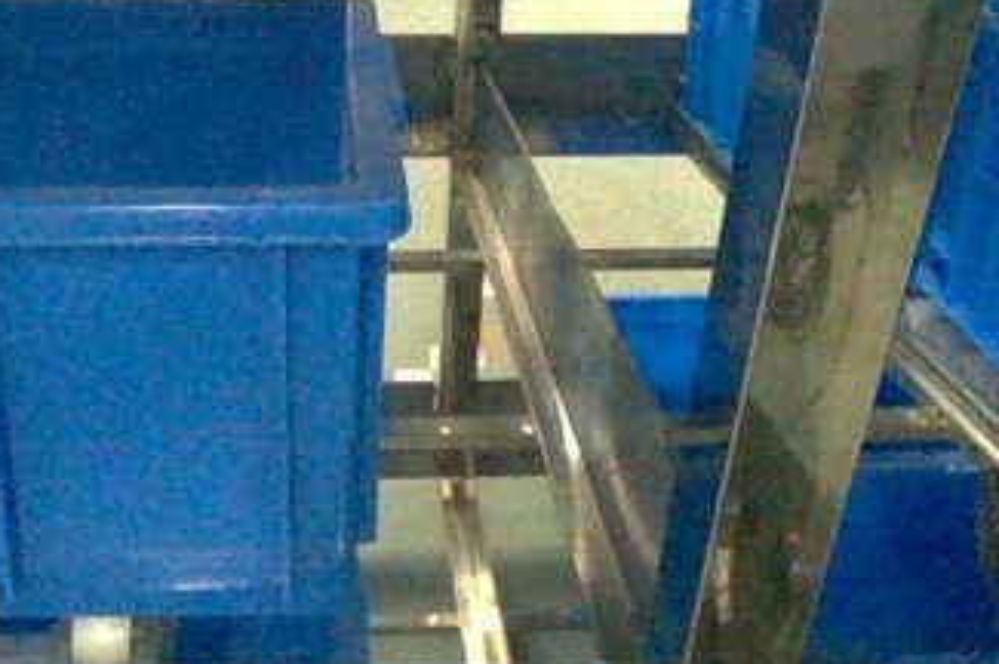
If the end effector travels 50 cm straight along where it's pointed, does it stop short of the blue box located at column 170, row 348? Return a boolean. false
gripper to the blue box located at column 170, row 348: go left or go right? The answer is left.
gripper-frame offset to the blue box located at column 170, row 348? Move 7.8 cm to the left, 18.8 cm down and 24.4 cm forward.
